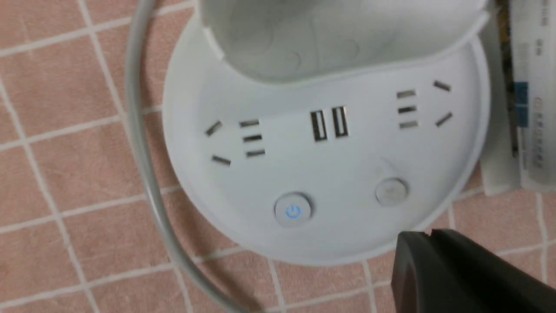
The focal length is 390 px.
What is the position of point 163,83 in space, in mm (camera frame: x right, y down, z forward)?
(-54, -36, 183)

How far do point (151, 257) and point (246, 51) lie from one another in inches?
4.66

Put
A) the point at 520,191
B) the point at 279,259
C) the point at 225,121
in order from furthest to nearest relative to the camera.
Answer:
1. the point at 520,191
2. the point at 279,259
3. the point at 225,121

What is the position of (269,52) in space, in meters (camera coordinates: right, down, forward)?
(-0.004, -0.044, 0.157)

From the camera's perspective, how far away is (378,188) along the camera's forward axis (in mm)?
170

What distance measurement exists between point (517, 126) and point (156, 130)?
0.553 feet

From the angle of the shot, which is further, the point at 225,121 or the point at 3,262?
the point at 3,262

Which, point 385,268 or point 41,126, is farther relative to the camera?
point 385,268

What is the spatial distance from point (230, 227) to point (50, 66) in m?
0.11

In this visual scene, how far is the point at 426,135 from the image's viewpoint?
16.8cm

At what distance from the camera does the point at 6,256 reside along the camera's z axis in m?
0.20

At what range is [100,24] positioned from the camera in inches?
6.85

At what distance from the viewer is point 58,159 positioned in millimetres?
189

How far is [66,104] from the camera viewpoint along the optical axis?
18.3cm

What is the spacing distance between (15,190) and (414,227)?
0.19m

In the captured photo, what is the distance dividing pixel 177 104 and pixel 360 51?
76 mm

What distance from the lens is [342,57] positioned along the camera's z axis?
15.8 cm

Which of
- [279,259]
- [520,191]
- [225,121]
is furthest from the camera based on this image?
[520,191]

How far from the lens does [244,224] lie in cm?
17.3

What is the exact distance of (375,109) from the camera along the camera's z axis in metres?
0.16

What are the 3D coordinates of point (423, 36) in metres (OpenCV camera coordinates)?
(0.046, -0.040, 0.125)

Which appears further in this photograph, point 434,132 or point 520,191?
point 520,191

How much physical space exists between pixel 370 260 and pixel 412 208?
2.00 inches
